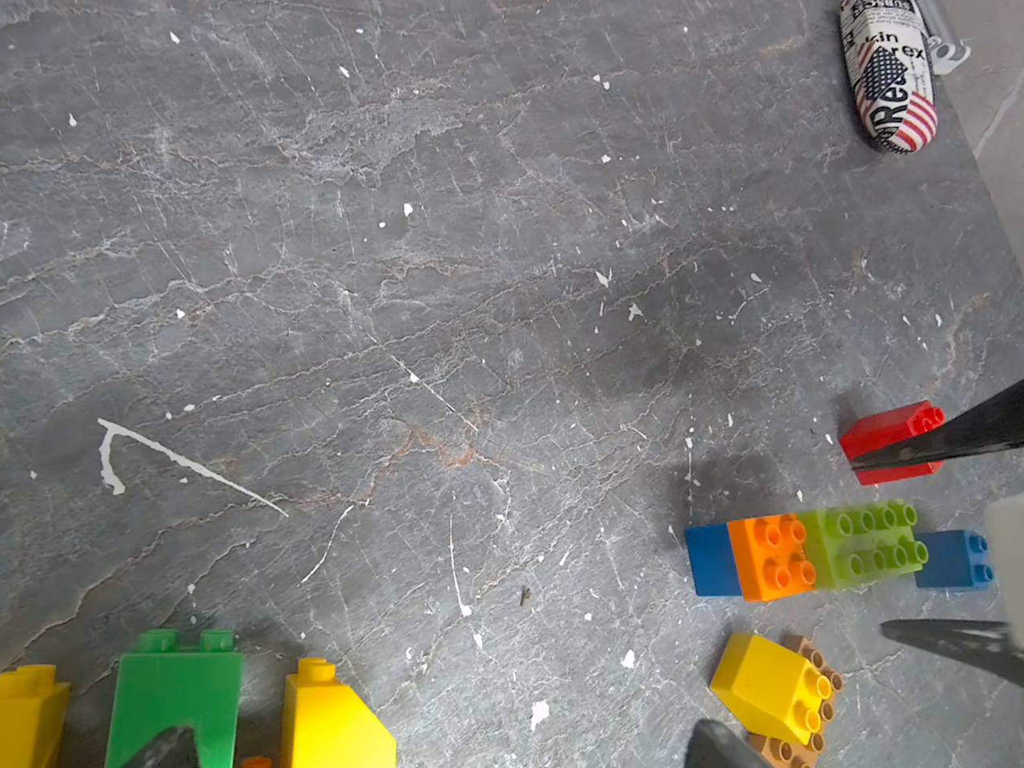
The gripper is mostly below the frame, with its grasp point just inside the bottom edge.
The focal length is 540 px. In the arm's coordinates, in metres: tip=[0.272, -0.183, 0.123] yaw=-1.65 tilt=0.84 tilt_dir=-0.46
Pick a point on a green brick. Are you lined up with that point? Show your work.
Green brick: pixel (178, 687)
Going straight down, the gripper lands at: (344, 710)
Error right in the image ≈ -0.046 m
Error up in the image ≈ 0.007 m
Image right, in the arm's axes = (cos(yaw), sin(yaw)) = (cos(-1.65), sin(-1.65)) = (-0.079, -0.997)
Image up, in the arm's axes = (-sin(yaw), cos(yaw)) = (0.997, -0.079)
Move = error right × image right + error up × image up = -0.046 × (-0.079, -0.997) + 0.007 × (0.997, -0.079) = (0.011, 0.045) m
New position = tip + move = (0.272, -0.183) + (0.011, 0.045) = (0.283, -0.138) m
Distance to move = √(0.011² + 0.045²) = 0.046 m
Lined up (within 0.02 m)? 0.046 ≥ 0.02, so no
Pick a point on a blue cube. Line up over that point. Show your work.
Blue cube: pixel (957, 567)
Going straight down, the gripper lands at: (344, 710)
Error right in the image ≈ 0.365 m
Error up in the image ≈ 0.053 m
Image right, in the arm's axes = (cos(yaw), sin(yaw)) = (cos(-1.65), sin(-1.65)) = (-0.079, -0.997)
Image up, in the arm's axes = (-sin(yaw), cos(yaw)) = (0.997, -0.079)
Move = error right × image right + error up × image up = 0.365 × (-0.079, -0.997) + 0.053 × (0.997, -0.079) = (0.024, -0.368) m
New position = tip + move = (0.272, -0.183) + (0.024, -0.368) = (0.296, -0.551) m
Distance to move = √(0.024² + (-0.368)²) = 0.369 m
Lined up to begin with (within 0.02 m)? 0.369 ≥ 0.02, so no
